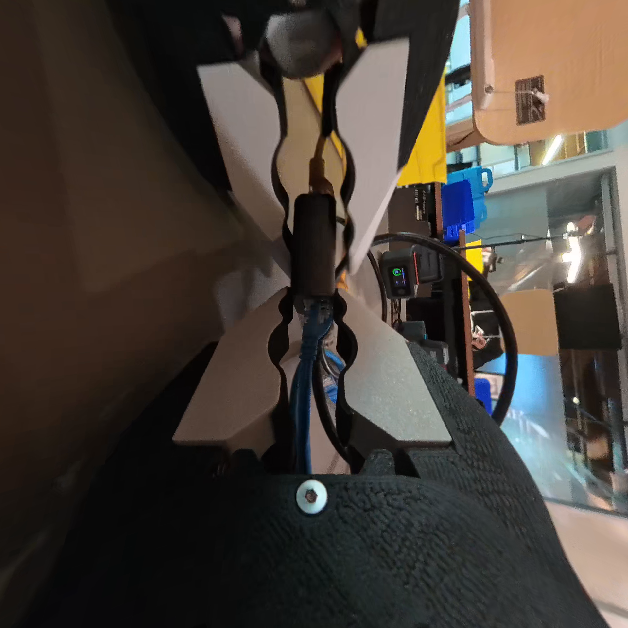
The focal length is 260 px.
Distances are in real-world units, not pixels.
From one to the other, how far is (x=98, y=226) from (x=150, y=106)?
0.057 meters

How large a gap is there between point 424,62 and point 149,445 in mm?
140

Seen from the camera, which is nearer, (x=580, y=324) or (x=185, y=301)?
(x=185, y=301)

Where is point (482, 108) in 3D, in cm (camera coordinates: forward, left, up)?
(43.2, -27.6, 33.6)

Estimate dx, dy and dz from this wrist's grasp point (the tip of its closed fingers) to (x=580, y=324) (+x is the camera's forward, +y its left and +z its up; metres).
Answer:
(1.090, -1.258, -0.064)

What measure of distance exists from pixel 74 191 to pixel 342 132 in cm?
9.3

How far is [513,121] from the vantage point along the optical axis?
0.429 metres

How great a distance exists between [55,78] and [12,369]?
0.086 meters

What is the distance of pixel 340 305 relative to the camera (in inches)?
4.73

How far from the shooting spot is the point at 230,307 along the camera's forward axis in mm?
138

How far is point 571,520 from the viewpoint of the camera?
2.911 metres

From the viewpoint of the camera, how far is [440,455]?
0.199 feet

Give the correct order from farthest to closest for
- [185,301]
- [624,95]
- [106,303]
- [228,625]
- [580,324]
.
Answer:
[580,324] → [624,95] → [185,301] → [106,303] → [228,625]

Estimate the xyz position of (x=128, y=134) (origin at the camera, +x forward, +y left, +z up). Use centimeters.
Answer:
(9.7, 6.8, 6.6)

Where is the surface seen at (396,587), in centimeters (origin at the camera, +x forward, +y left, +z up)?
(4.0, -1.2, -4.1)

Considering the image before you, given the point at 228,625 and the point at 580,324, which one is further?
the point at 580,324

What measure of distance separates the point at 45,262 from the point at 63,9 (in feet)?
0.262

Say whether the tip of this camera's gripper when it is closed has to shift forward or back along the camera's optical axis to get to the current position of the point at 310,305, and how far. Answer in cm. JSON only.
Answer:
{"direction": "back", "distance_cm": 2.4}

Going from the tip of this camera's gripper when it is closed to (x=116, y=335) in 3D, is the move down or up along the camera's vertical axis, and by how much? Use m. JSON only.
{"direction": "down", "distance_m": 0.021}

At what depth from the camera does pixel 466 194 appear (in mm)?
1642

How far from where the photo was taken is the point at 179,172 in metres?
0.115

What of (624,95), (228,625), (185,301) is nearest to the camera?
(228,625)

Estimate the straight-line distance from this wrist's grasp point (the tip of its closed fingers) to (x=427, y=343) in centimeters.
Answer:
40.9

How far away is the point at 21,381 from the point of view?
0.071 metres

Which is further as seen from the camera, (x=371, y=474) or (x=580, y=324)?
(x=580, y=324)

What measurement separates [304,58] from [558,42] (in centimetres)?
58.5

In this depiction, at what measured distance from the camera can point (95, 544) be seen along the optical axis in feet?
0.155
